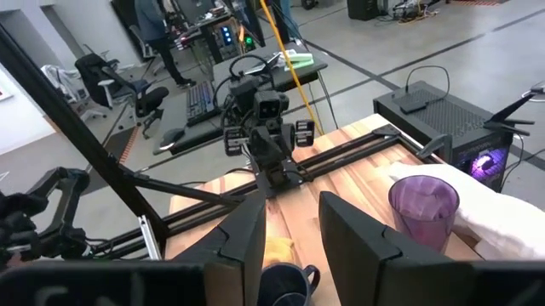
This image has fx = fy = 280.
(1) After turning the picture upside down, would the cup end up nearer the top edge than the purple tumbler?
Solution: yes
(2) Could the gripper sweep through the whole right half of the photo and hit the purple tumbler?
Solution: yes
(3) Which direction, right or left, would the cup need to go to end up on the other side of the purple tumbler as seen by the camera?
Solution: right
